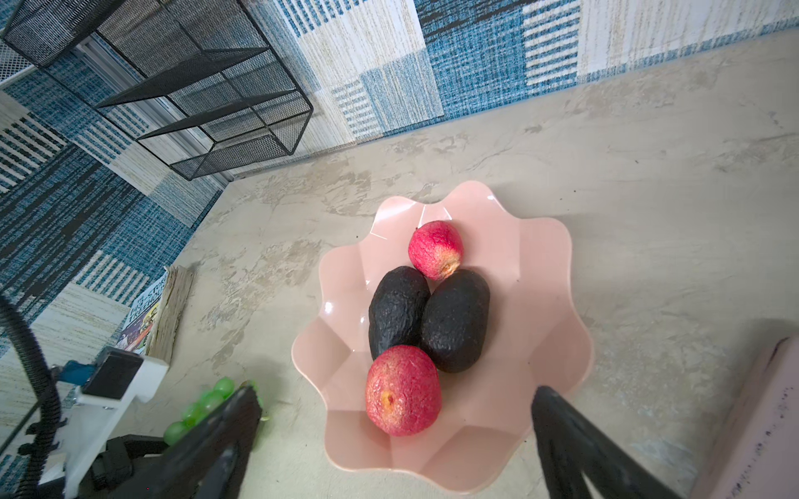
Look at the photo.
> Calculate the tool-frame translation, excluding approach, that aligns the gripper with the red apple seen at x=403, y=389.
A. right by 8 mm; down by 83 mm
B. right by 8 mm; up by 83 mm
A
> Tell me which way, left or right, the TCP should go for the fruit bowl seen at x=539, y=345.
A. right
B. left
A
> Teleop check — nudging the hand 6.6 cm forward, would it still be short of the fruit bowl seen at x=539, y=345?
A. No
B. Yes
B
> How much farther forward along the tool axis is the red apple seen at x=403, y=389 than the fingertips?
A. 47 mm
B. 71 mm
B
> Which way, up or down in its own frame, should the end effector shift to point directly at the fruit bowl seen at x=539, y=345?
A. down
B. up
A
